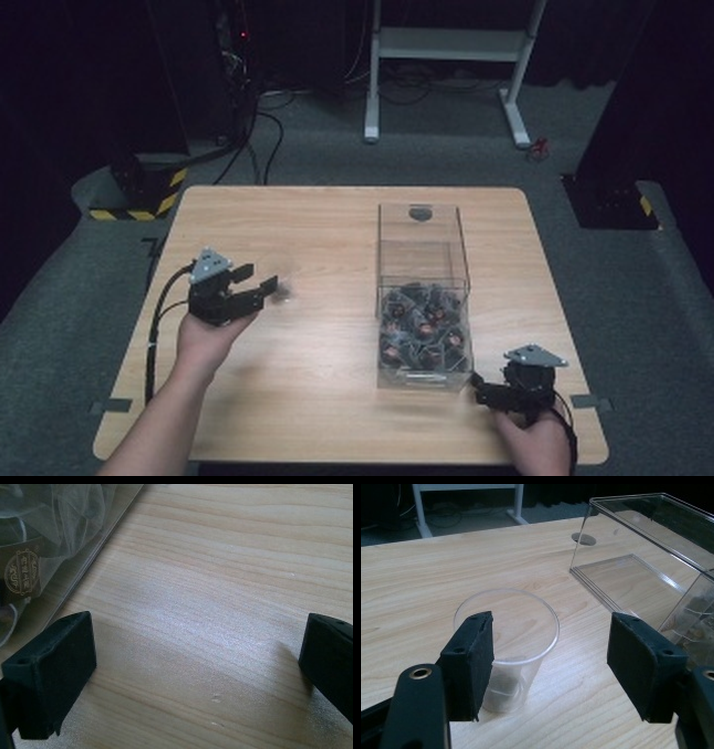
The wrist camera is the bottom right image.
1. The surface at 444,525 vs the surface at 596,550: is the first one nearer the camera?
No
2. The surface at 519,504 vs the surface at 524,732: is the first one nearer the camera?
No
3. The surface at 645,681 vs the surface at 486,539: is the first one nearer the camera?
Yes
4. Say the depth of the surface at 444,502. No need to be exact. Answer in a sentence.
The depth at the surface at 444,502 is 1.88 m.
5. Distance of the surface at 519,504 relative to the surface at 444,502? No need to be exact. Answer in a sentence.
The vector from the surface at 444,502 to the surface at 519,504 has a length of 0.61 m.
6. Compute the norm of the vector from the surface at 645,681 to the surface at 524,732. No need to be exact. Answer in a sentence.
The distance of the surface at 645,681 from the surface at 524,732 is about 0.15 m.
